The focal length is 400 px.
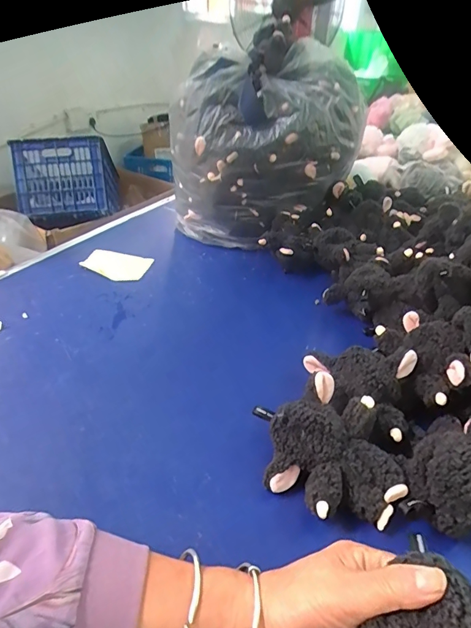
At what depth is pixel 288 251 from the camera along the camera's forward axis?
2.338ft

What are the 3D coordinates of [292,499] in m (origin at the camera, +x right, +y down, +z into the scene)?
(0.054, 0.178, 0.384)

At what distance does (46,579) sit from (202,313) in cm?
42.1

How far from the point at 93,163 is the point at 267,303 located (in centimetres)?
119.5

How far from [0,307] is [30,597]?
18.19 inches

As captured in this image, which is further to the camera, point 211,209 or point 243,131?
point 211,209

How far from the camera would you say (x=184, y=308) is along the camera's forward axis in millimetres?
641

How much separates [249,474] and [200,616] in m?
0.15

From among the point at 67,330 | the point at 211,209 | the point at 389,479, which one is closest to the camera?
the point at 389,479

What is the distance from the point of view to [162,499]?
0.39 meters

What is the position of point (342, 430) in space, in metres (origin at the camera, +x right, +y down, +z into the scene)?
(0.103, 0.112, 0.385)

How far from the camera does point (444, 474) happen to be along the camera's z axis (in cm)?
34.3

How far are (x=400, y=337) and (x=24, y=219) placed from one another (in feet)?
4.34

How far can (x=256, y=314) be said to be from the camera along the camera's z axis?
0.64 metres

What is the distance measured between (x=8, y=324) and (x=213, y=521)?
16.35 inches

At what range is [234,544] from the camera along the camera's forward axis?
35.4 centimetres

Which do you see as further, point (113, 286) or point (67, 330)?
point (113, 286)

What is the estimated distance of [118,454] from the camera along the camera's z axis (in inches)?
16.83

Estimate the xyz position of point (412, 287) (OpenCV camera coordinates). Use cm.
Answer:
(24.7, -3.6, 55.8)

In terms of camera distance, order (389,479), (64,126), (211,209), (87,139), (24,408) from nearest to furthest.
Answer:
(389,479)
(24,408)
(211,209)
(87,139)
(64,126)

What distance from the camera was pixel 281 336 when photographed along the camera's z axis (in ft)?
1.99

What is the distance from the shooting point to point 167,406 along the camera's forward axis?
482 mm

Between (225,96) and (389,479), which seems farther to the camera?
(225,96)
